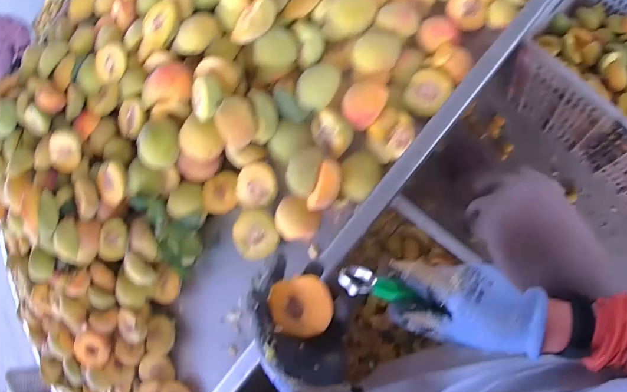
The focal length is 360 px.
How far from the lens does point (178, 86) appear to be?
0.45 meters

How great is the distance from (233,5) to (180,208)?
0.29m

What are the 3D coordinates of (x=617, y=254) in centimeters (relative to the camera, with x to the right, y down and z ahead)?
(75.6, 17.2, 67.5)

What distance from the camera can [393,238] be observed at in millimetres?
629

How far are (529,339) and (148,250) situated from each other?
1.665 feet

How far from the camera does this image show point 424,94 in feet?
1.40

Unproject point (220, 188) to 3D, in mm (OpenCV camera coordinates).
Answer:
(-136, -9, 513)

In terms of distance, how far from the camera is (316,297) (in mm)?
324

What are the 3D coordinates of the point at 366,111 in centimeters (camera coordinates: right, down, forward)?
(6.2, -10.2, 42.4)

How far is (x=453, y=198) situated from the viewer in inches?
29.26

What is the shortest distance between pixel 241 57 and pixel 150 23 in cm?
15.9

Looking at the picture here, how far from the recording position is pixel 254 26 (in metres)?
0.41

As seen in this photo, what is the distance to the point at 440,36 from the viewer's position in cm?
42.5

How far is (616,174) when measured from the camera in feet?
1.95

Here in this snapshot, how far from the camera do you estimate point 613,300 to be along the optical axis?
220 mm
